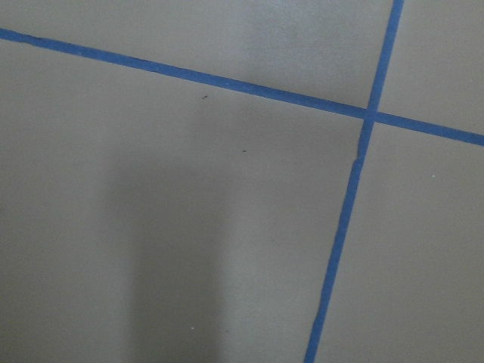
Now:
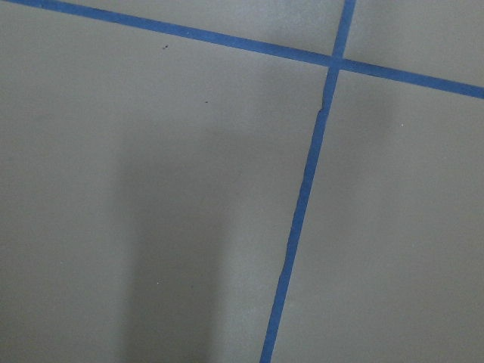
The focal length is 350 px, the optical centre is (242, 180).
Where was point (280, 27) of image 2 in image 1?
[317, 80]
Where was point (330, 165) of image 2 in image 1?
[364, 215]
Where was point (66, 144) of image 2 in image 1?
[103, 190]
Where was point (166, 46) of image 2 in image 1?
[205, 96]
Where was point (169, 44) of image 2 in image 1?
[208, 95]
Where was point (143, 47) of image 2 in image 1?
[182, 96]
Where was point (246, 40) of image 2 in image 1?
[284, 92]
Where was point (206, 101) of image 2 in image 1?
[243, 150]
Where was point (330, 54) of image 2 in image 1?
[365, 107]
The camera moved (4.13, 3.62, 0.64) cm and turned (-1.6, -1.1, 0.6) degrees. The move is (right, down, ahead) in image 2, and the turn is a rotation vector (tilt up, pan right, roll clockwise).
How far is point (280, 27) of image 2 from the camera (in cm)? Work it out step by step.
Same point in image 1: (317, 80)
Lens distortion: small
Without the rotation = (317, 80) rotated by (1.6, 1.1, -0.6) degrees = (324, 68)
Shift in x = 324 − 280 = 44 px
Pixels from centre = 324 − 242 = 82 px
Depth = (focal length × move right − pixels from centre × move ahead) ÷ shift = (350 × 4.13 − 82 × 0.64) ÷ 44 = (1445.5 − 52.48) ÷ 44 = 1393.02 ÷ 44 = 31.7 cm
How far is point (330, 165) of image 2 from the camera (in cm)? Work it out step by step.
Same point in image 1: (364, 215)
Lens distortion: small
Without the rotation = (364, 215) rotated by (1.6, 1.1, -0.6) degrees = (372, 204)
Shift in x = 372 − 330 = 42 px
Pixels from centre = 372 − 242 = 130 px
Depth = (focal length × move right − pixels from centre × move ahead) ÷ shift = (350 × 4.13 − 130 × 0.64) ÷ 42 = (1445.5 − 83.2) ÷ 42 = 1362.3 ÷ 42 = 32.4 cm
